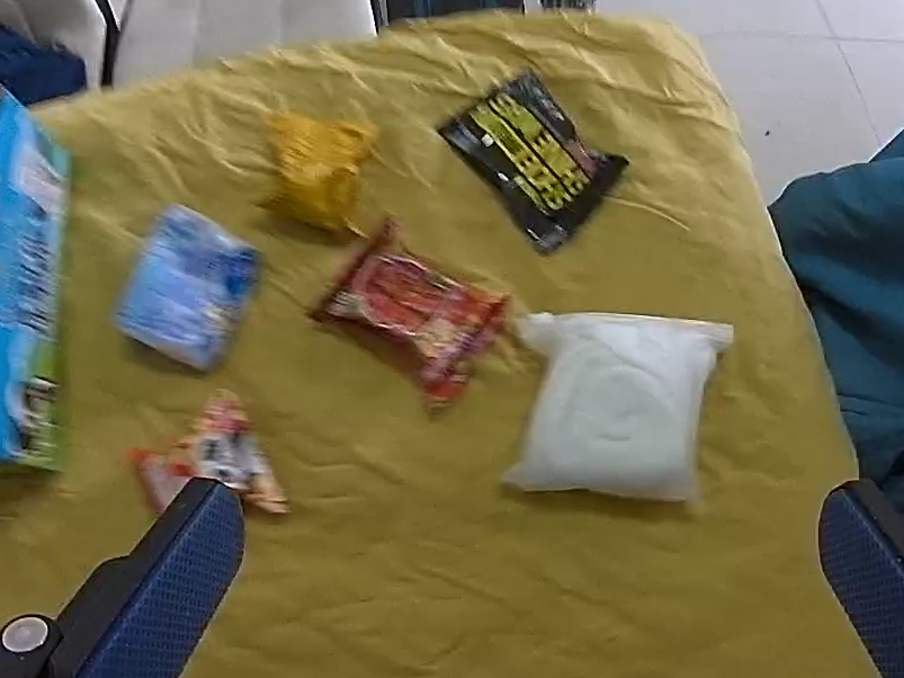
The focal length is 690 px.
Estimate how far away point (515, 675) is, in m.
0.335
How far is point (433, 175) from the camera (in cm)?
44.2
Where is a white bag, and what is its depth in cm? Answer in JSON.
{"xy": [615, 412], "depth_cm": 35.5}
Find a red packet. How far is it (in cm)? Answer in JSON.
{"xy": [412, 317], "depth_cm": 40.6}
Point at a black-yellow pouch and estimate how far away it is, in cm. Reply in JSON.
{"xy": [536, 159], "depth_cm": 44.3}
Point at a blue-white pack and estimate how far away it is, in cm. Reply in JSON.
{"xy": [189, 285], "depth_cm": 40.2}
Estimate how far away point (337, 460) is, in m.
0.376
